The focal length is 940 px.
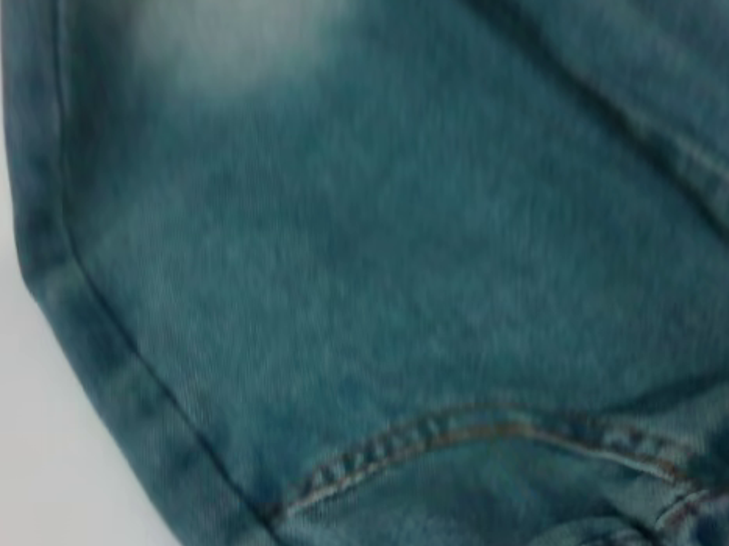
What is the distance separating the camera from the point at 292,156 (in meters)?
0.296

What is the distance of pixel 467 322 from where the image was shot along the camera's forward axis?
0.267 meters

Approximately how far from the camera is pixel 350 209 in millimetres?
287

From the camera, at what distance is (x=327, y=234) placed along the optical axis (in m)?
0.286

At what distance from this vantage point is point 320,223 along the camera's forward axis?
0.943 ft

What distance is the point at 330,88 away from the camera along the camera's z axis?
11.78 inches

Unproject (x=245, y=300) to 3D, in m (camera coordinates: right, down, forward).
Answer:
(-0.035, 0.008, 0.284)

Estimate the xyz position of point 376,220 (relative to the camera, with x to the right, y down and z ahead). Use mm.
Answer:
(4, -16, 284)

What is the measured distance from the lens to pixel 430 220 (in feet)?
0.919

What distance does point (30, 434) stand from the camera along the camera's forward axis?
288mm

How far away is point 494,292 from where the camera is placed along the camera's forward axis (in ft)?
0.880

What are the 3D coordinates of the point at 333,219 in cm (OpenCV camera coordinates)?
(-0.9, -1.6, 28.7)
